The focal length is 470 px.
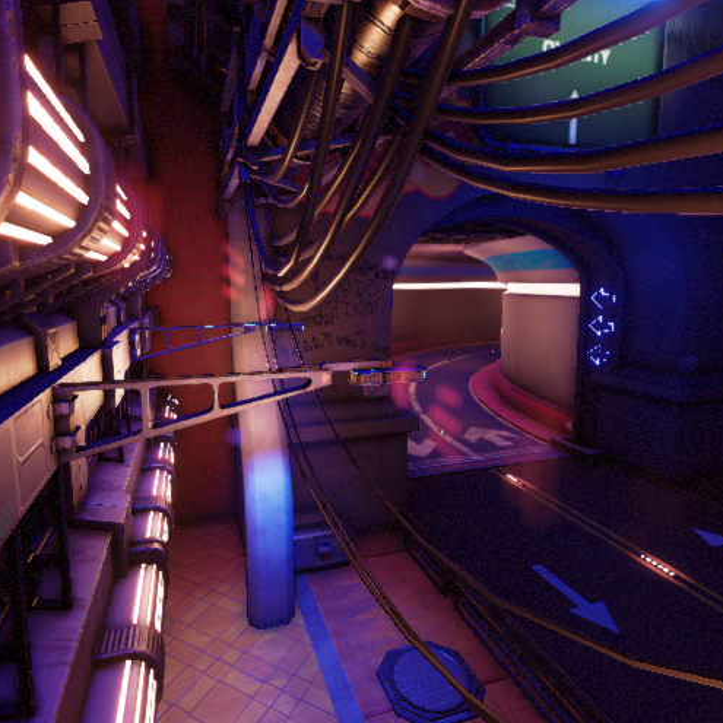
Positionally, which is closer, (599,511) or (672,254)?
(599,511)

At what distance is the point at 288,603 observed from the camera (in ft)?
39.1

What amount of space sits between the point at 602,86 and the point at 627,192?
58.4ft

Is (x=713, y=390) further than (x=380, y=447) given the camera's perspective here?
Yes

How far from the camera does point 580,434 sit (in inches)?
1024

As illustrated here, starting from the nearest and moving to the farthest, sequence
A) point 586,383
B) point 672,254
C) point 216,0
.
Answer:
1. point 216,0
2. point 672,254
3. point 586,383

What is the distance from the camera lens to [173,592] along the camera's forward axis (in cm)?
1291

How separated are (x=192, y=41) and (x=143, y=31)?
13.0 feet

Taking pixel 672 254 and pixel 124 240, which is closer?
pixel 124 240

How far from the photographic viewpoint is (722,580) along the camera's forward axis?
48.6 feet

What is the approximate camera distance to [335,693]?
33.0 ft

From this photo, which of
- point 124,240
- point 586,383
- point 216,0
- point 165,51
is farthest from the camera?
point 586,383

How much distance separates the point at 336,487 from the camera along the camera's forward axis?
51.6ft

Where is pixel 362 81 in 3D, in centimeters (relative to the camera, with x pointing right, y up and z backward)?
(0, 291, -471)

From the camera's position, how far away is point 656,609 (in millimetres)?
13433

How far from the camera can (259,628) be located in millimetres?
11712

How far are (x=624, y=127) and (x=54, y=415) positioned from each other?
66.5 feet

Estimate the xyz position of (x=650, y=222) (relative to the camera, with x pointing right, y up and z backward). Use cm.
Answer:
(1145, 561, -1942)

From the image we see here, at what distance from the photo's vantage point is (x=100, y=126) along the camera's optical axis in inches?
341

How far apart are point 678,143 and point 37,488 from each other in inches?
168

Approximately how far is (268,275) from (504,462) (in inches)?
629

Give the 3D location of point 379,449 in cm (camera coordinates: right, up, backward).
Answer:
(52, -292, -1608)

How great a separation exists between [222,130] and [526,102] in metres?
10.3
